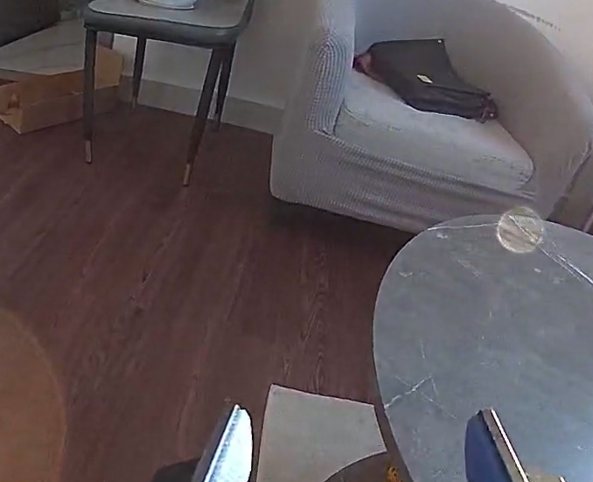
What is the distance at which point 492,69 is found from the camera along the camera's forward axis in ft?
4.524

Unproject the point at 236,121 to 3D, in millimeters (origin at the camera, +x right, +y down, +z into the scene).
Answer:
(-207, -406, 1790)

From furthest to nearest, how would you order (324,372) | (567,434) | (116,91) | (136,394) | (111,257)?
(116,91) → (111,257) → (324,372) → (136,394) → (567,434)

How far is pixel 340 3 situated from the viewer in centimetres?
109.0

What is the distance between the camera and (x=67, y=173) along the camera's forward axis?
4.416ft

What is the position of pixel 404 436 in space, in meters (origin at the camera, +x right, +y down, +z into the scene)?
(0.053, 0.098, 0.252)

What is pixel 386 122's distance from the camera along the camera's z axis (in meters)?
1.122

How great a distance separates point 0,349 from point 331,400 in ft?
1.990

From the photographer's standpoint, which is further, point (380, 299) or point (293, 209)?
point (293, 209)

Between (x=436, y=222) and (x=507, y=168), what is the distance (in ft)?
0.698

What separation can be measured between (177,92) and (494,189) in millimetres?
1106

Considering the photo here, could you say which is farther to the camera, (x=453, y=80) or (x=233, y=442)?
(x=453, y=80)

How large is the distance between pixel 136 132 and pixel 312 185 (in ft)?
2.295

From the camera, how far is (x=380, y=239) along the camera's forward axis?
1409mm

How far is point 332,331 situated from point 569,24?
127.5 centimetres

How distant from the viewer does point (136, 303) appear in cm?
101.9

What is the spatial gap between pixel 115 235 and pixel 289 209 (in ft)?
1.547

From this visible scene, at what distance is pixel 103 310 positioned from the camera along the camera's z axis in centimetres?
98.2

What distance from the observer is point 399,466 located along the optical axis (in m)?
0.242

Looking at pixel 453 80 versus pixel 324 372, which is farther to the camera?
pixel 453 80

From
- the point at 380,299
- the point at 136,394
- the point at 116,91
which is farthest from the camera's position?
the point at 116,91

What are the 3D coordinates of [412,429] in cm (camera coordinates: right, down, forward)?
(5.8, 9.5, 25.7)

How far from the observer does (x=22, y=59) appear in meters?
1.977
